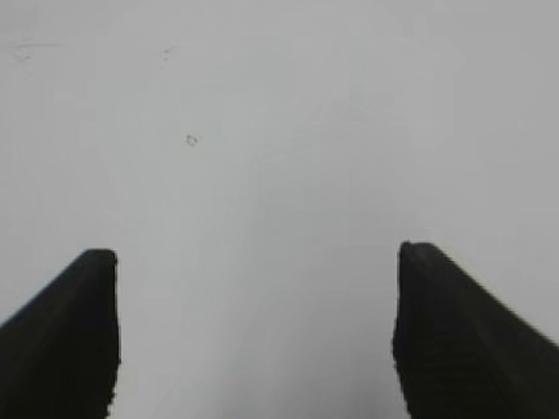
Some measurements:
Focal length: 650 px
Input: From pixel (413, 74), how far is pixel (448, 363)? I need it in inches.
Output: 15.3 in
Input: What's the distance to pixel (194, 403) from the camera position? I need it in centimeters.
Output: 32.9 cm
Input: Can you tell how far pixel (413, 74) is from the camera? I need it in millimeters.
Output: 458 mm
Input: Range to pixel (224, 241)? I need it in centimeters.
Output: 37.6 cm
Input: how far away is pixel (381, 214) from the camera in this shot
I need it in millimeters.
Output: 395 mm
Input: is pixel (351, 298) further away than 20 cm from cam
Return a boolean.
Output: True
